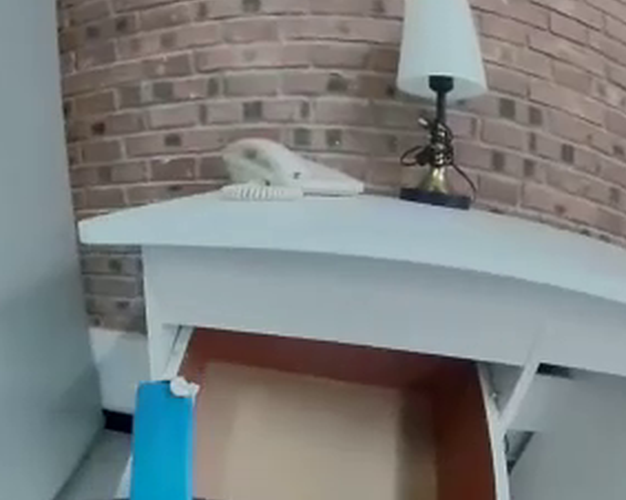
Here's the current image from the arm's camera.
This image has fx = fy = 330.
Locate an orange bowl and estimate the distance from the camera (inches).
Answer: This image doesn't seem to have an orange bowl in it.
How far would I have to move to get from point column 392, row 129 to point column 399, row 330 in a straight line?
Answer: About 23.7 inches.
